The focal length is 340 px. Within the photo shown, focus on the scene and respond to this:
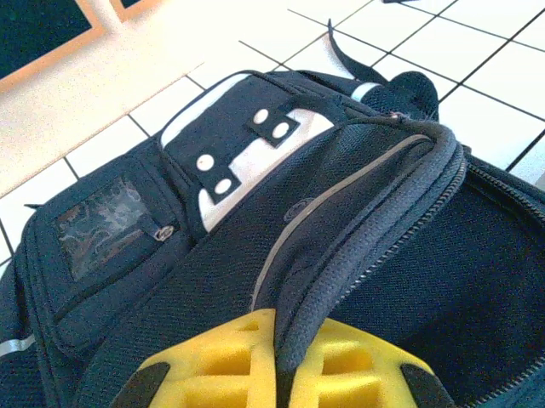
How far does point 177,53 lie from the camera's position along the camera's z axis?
454 mm

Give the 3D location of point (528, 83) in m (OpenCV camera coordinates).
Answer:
(0.282, -0.134, 0.365)

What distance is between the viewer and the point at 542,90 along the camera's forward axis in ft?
1.171

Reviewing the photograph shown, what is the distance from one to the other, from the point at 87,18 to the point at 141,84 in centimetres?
9.7

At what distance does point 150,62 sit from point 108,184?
21.6 centimetres

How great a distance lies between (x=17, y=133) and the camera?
387 millimetres

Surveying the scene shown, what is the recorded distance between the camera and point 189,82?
0.473 metres

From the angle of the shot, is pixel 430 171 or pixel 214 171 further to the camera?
pixel 214 171

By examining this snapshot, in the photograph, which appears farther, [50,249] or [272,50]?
[272,50]

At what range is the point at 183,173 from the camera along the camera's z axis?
0.929 feet

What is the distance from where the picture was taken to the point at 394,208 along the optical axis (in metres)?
0.072

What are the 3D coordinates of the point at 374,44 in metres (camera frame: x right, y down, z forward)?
(0.138, -0.216, 0.446)

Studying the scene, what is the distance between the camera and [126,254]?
0.848 ft

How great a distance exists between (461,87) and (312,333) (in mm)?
411

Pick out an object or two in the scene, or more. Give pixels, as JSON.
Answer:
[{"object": "backpack", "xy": [169, 280]}]

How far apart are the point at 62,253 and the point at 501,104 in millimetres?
448

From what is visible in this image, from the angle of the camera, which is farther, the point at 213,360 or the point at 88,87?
the point at 88,87

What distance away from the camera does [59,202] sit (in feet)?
0.971
